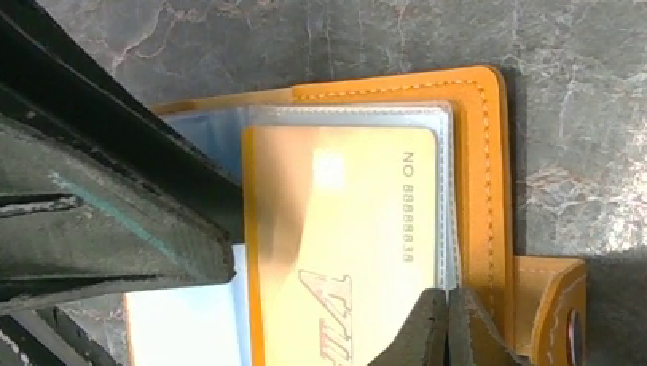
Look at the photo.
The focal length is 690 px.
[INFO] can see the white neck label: No.
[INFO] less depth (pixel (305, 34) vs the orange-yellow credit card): The orange-yellow credit card.
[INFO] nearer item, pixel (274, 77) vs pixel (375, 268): Pixel (375, 268).
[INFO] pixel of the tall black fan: Tall black fan not visible.
